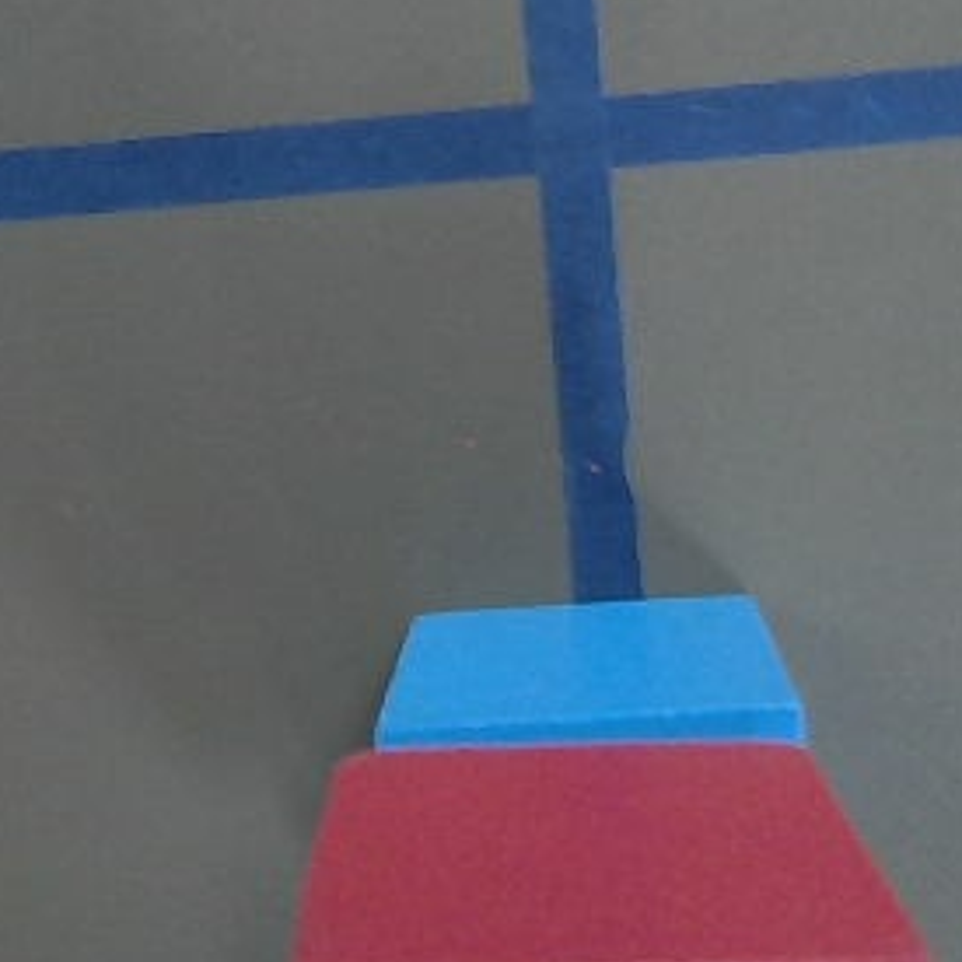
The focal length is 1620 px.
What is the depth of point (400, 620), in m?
0.232
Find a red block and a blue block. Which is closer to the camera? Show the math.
Red block: pixel (603, 921), depth ≈ 13.5 cm
Blue block: pixel (592, 676), depth ≈ 19.8 cm
Comparison: 13.5 < 19.8
Closer: red block
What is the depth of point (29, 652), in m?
0.235
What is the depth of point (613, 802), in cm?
15.5
